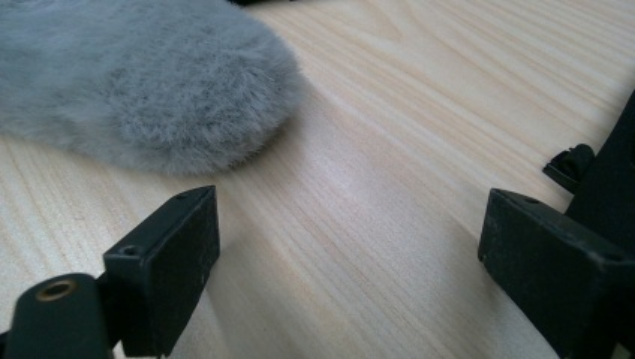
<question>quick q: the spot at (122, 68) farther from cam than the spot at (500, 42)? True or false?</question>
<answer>False</answer>
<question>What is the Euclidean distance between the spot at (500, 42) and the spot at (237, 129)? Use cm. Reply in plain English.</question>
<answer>The straight-line distance between the spot at (500, 42) and the spot at (237, 129) is 12.9cm.</answer>
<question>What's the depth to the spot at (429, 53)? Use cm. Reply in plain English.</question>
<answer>Judging by eye, the spot at (429, 53) is 14.7cm from the camera.</answer>
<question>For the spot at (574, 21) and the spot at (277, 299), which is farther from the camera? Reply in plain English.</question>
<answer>As for the spot at (574, 21) and the spot at (277, 299), the farther away is the spot at (574, 21).</answer>
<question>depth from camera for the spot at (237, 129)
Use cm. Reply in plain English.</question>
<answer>The range from the camera to the spot at (237, 129) is 10.3cm.</answer>
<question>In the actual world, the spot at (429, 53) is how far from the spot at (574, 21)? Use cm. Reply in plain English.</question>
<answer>distance from the spot at (429, 53) to the spot at (574, 21) is roughly 7.6cm</answer>
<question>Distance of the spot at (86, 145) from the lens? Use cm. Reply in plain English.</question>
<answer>From where the picture was taken, the spot at (86, 145) is about 11.4cm away.</answer>
